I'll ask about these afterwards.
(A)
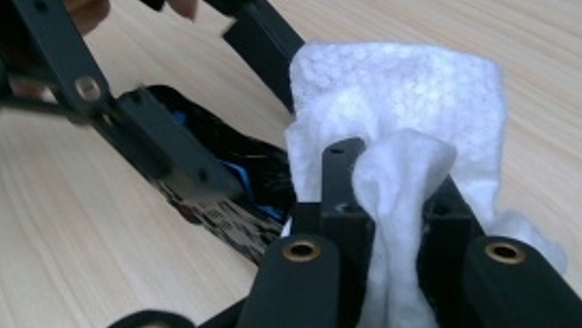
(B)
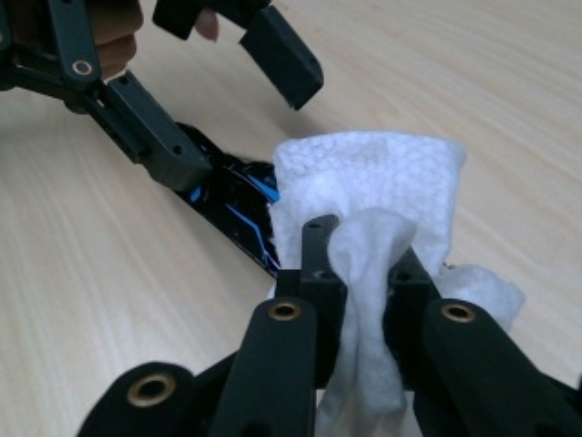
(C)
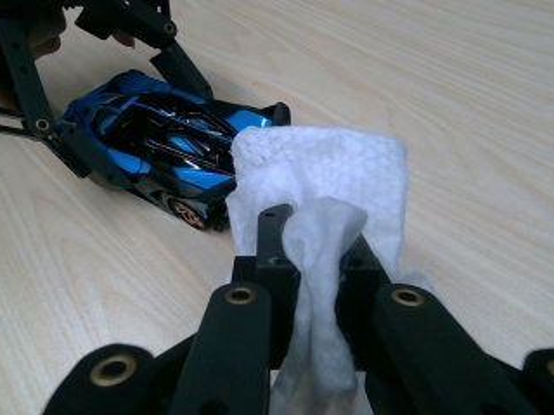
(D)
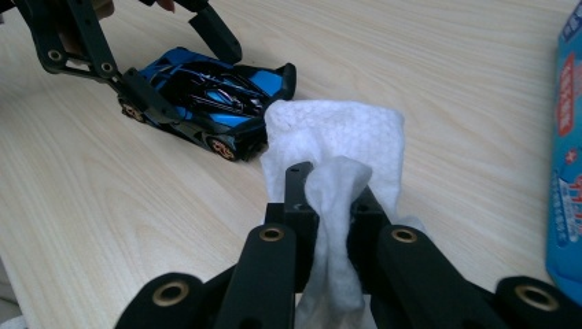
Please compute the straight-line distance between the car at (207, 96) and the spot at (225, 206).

7.3cm

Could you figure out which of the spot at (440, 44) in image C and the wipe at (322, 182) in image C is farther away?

The spot at (440, 44) in image C

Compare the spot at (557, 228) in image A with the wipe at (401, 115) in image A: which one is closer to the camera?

The wipe at (401, 115) in image A

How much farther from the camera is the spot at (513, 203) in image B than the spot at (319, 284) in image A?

13.6cm

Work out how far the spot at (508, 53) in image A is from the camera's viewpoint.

25.1cm

